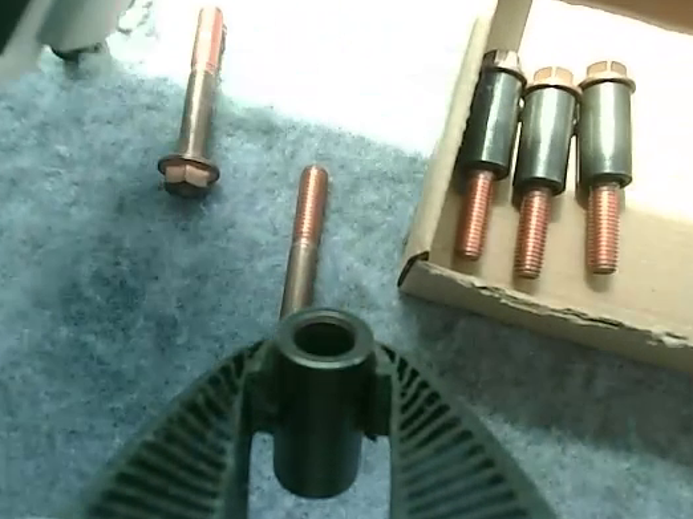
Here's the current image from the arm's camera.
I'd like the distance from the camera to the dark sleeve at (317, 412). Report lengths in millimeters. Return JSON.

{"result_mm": 116}

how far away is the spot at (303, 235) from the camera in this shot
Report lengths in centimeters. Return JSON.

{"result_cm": 20.1}

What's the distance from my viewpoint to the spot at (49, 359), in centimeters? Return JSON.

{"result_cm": 19.6}

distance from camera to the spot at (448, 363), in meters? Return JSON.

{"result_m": 0.200}

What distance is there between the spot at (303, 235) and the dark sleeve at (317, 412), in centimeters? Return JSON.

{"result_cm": 9.3}

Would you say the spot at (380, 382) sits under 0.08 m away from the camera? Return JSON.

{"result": false}

